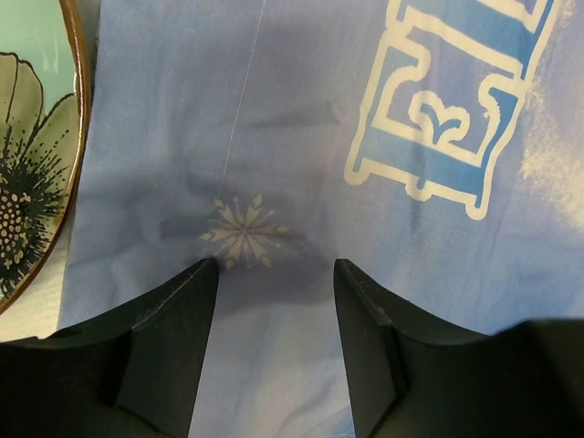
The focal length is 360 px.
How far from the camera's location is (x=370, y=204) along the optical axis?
0.504ft

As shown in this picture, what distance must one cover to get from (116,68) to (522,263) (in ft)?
0.691

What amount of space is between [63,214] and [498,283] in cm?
20.4

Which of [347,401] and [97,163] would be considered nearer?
[97,163]

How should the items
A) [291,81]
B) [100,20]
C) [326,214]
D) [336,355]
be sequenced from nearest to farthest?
[100,20]
[291,81]
[326,214]
[336,355]

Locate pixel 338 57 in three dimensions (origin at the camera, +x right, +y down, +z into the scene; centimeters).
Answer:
(1.9, -6.2, 13.1)

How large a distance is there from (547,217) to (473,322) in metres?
0.068

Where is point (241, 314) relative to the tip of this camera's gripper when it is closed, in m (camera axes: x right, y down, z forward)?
(-0.015, 0.022, 0.005)

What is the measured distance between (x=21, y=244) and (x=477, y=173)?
18.1 cm

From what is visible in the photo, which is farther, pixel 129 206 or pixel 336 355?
pixel 336 355

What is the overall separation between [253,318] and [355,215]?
63mm

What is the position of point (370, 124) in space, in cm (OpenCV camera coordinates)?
(3.3, -4.0, 14.2)

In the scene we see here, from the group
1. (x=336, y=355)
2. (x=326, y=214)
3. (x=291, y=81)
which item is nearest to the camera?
(x=291, y=81)

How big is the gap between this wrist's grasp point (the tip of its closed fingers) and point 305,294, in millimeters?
22

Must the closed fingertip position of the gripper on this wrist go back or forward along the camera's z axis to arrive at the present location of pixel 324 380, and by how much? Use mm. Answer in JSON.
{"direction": "forward", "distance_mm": 30}

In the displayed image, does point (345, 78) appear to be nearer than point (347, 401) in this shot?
Yes

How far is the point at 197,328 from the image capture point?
0.399 feet

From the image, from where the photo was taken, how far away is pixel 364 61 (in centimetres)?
13.4

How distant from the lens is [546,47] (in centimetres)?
15.2

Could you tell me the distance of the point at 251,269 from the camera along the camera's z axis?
0.149m

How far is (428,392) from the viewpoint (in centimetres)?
5.7

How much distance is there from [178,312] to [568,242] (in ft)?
0.681

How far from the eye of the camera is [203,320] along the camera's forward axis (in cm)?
13.1

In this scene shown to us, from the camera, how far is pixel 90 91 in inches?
4.48

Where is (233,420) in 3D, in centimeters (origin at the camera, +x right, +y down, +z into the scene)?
(-2.7, 9.5, 17.2)

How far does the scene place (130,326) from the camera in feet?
0.256

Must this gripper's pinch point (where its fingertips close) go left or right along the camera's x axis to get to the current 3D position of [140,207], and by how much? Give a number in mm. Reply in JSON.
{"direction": "left", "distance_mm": 48}
